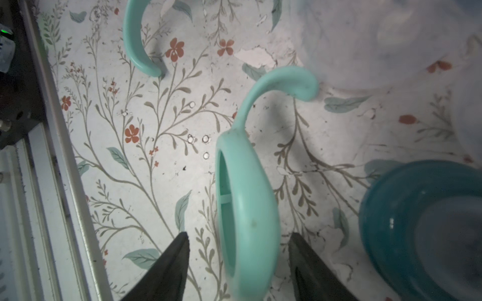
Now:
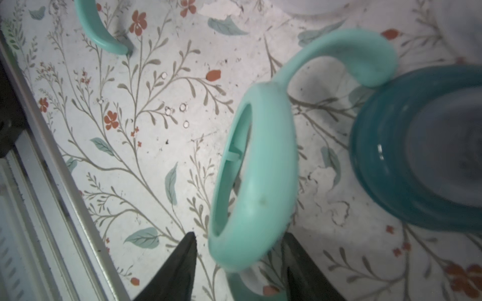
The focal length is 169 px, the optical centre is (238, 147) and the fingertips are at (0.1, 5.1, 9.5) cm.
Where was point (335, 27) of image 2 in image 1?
[359, 101]
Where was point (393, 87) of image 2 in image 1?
[408, 171]
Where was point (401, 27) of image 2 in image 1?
[418, 116]
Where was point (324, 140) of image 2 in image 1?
[336, 201]
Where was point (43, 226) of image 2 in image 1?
[41, 223]
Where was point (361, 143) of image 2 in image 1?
[372, 213]
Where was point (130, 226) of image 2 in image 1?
[132, 243]
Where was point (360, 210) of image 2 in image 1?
[363, 276]
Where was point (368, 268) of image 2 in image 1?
out of view
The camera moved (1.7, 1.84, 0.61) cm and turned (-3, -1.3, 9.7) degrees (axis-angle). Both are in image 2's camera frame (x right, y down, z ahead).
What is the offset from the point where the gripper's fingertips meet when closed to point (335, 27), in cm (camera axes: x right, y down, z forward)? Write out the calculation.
Match in image 1: (359, 101)
Lens distortion: small, but non-square pixels can throw off triangulation
Estimated depth ≈ 9.5 cm
Right of the camera ≈ 5.5 cm
Down from the camera ≈ -6.3 cm
Offset = (right, down, depth) − fingertips = (5.5, -6.3, 9.5) − (0.1, 5.1, 9.5) = (5.4, -11.4, 0.0) cm
Between the fingers? no
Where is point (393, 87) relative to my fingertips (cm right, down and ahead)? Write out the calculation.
Match in image 1: (408, 171)
Lens distortion: small, but non-square pixels can throw off triangulation
Estimated depth ≈ 7.7 cm
Right of the camera ≈ 7.0 cm
Down from the camera ≈ -2.5 cm
Offset = (right, down, depth) − fingertips = (7.0, -2.5, 7.7) − (0.1, 5.1, 9.5) = (6.9, -7.6, -1.8) cm
Between the fingers? no
